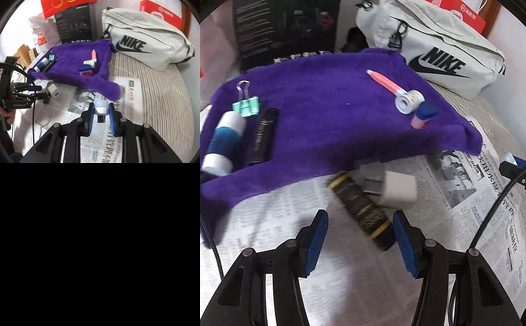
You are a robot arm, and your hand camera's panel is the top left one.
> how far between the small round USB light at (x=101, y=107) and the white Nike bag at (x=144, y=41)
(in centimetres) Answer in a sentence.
The distance of the small round USB light at (x=101, y=107) from the white Nike bag at (x=144, y=41) is about 23 cm.
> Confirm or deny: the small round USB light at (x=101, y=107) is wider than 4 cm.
nope
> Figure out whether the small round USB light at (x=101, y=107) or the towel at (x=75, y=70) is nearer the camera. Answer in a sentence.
Weighing the towel at (x=75, y=70) against the small round USB light at (x=101, y=107) for camera distance, the nearer is the small round USB light.
